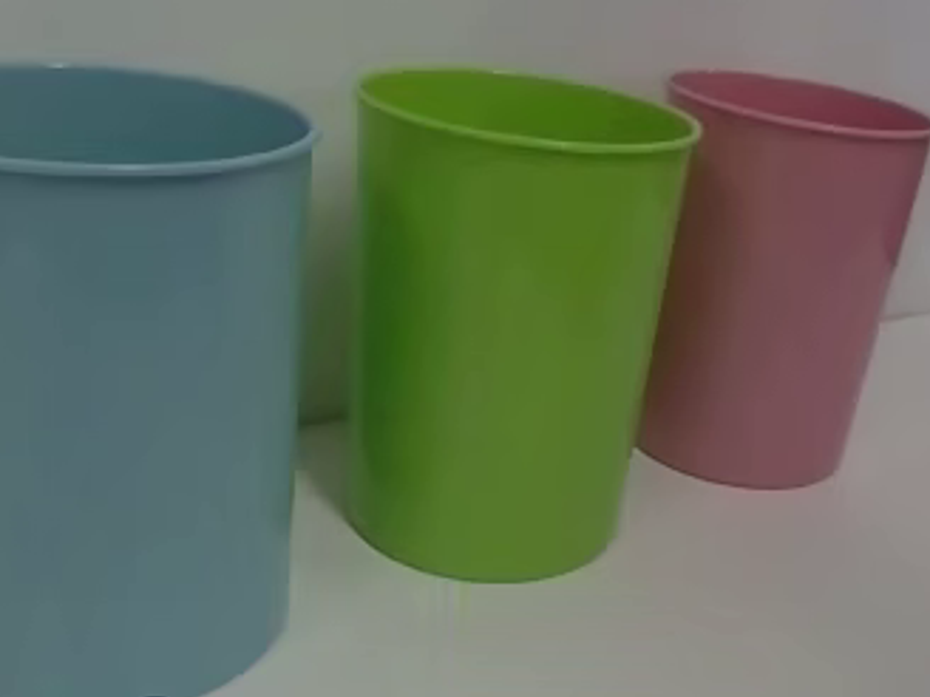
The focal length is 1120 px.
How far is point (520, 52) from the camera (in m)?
0.62
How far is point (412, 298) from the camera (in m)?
0.47
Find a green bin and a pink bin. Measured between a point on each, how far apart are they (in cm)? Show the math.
Green bin: pixel (508, 332), depth: about 46.9 cm
Pink bin: pixel (781, 293), depth: about 59.0 cm
Gap across the image: about 13.7 cm
Depth gap = 59.0 - 46.9 = 12.1 cm
Straight-line distance = sqrt(gap across the image^2 + depth gap^2) = sqrt(13.7^2 + 12.1^2) = 18.3 cm
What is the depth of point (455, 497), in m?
0.51
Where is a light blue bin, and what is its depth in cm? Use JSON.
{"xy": [97, 403], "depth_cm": 36.3}
